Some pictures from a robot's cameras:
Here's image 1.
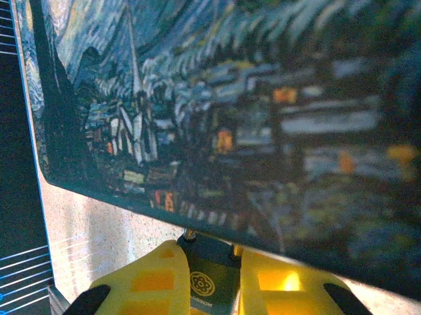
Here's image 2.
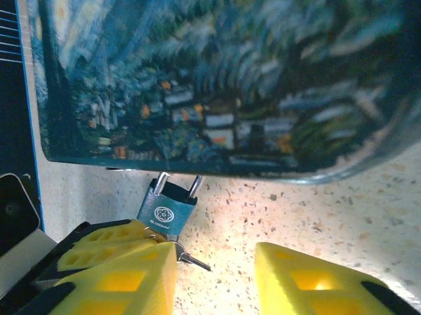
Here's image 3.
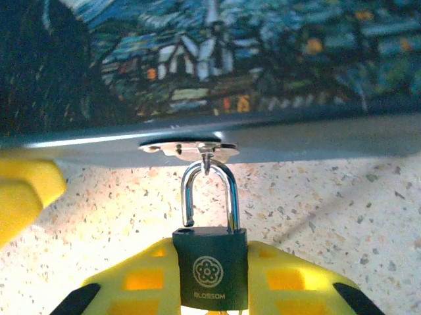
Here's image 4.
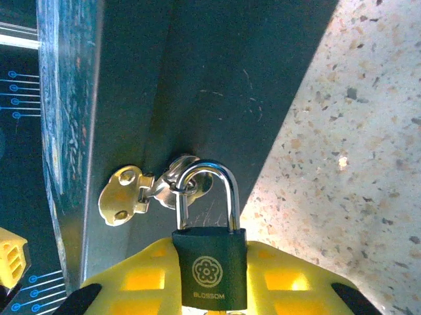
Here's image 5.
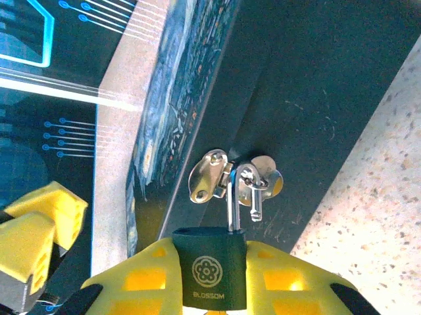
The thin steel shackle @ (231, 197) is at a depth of 9cm.
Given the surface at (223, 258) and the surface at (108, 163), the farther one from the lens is the surface at (108, 163).
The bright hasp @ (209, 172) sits 10cm from the camera.
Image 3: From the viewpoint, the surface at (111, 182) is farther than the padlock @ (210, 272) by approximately 7cm.
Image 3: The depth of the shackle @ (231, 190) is 9cm.
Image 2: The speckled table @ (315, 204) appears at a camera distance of 11cm.
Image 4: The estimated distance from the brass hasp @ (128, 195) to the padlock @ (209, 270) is 4cm.
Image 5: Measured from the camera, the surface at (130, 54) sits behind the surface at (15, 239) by 38cm.
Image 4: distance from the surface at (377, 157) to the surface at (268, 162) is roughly 4cm
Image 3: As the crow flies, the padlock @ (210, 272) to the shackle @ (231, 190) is 3cm.
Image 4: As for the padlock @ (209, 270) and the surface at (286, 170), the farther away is the surface at (286, 170).
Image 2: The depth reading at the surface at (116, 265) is 7cm.
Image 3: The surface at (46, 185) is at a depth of 11cm.
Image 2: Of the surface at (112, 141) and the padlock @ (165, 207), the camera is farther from the padlock @ (165, 207).
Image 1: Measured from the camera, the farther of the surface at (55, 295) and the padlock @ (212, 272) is the surface at (55, 295).
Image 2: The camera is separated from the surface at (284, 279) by 7cm.
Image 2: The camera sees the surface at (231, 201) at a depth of 15cm.
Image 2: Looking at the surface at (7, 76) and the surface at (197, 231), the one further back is the surface at (7, 76).
